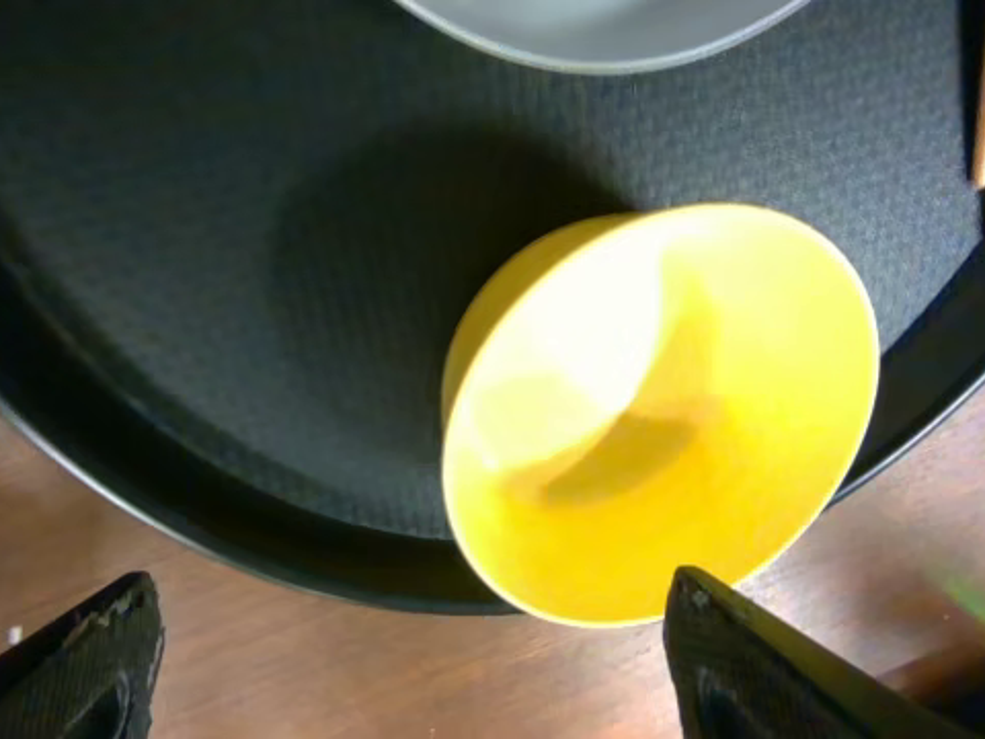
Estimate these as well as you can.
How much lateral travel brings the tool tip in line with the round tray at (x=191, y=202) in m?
Centering the tool tip on the round tray at (x=191, y=202) calls for a sideways translation of 0.056 m left.
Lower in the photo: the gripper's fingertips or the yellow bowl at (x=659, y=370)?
In the photo, the gripper's fingertips appear lower than the yellow bowl at (x=659, y=370).
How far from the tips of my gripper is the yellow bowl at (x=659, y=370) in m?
Straight-line range from the fingertips to the yellow bowl at (x=659, y=370): 0.145 m.
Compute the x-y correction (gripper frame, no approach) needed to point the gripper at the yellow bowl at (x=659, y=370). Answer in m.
To line the gripper up with the yellow bowl at (x=659, y=370) in its own frame, it should move 0.078 m right and 0.021 m down.
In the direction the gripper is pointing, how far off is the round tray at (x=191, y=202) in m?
In the pointing direction, the distance still to close between the jaws and the round tray at (x=191, y=202) is 0.098 m.
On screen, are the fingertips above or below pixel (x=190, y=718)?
The fingertips appear above pixel (x=190, y=718) in the 2D image.
